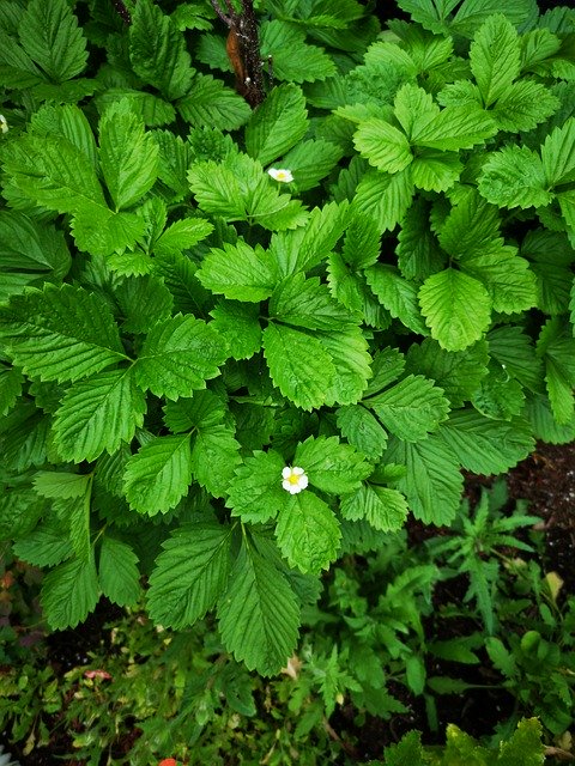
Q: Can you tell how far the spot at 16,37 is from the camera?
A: 35.4 centimeters
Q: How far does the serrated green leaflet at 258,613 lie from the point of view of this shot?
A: 32.7 centimeters
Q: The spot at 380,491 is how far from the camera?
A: 32.6 centimeters
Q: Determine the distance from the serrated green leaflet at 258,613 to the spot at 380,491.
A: 8.0 centimeters
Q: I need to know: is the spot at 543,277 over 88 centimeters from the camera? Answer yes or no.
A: No
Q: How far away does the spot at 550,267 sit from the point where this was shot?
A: 35.2 centimeters
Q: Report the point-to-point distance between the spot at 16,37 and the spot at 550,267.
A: 29.3 centimeters
